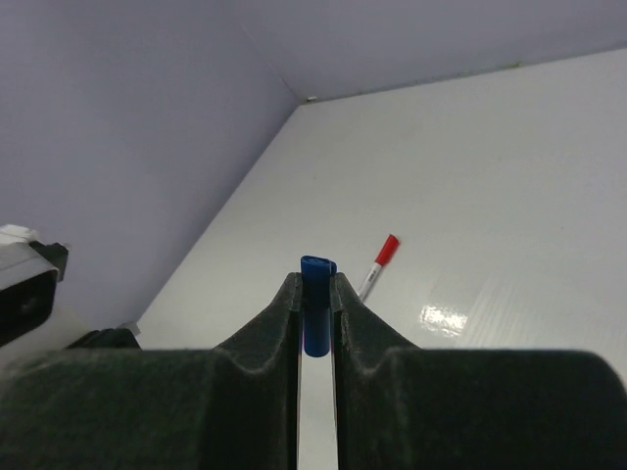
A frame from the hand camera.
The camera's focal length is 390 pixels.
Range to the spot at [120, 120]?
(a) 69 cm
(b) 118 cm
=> a
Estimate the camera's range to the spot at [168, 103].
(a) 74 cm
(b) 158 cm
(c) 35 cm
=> a
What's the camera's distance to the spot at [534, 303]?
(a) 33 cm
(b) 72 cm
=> a
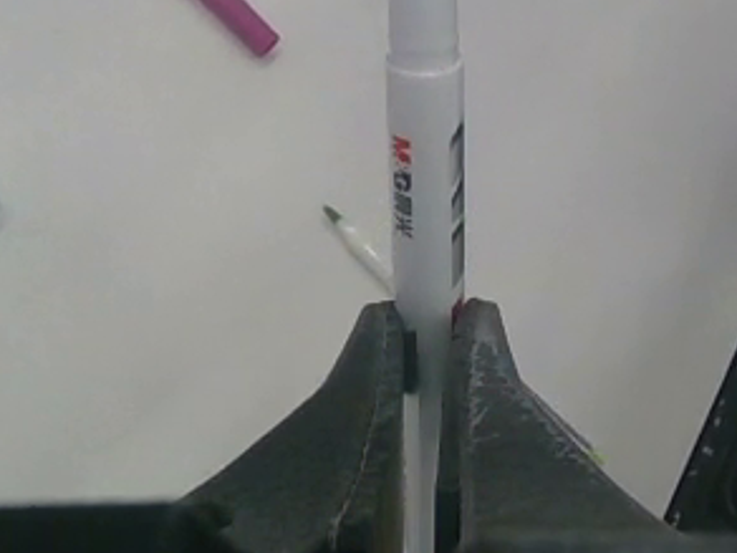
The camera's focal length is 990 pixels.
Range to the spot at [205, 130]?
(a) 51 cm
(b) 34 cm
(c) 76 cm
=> b
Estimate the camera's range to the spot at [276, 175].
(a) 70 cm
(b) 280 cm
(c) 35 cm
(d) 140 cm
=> c
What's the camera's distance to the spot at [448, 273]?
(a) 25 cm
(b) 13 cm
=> b
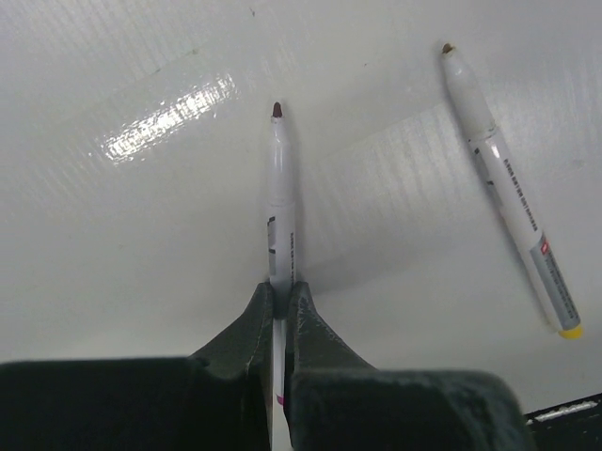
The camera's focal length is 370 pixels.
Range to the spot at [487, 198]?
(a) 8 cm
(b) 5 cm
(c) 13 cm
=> c
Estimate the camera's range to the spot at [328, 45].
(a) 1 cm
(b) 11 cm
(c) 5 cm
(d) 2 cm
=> b
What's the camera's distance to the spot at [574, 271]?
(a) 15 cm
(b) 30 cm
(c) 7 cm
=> a
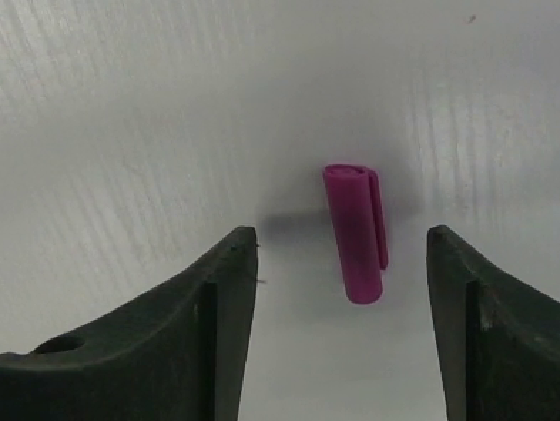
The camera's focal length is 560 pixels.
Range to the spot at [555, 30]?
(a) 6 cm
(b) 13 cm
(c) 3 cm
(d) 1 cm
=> b
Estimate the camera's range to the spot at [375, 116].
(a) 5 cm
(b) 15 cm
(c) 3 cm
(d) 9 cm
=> b
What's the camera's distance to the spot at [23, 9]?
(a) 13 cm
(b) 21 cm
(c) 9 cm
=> a
